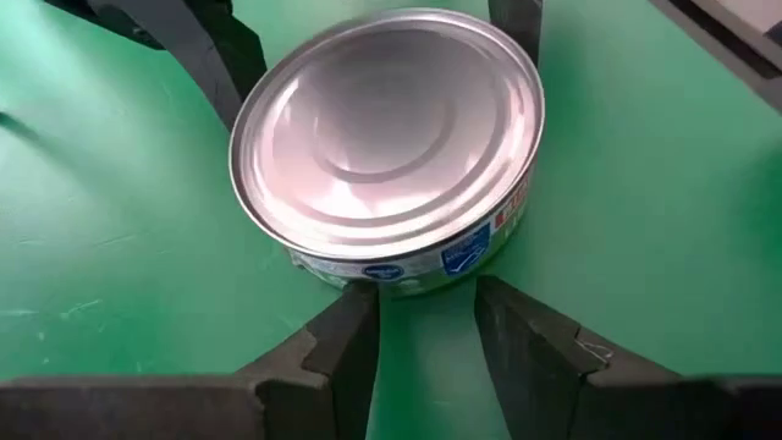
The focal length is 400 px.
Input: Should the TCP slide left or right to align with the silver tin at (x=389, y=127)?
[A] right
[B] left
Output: [B]
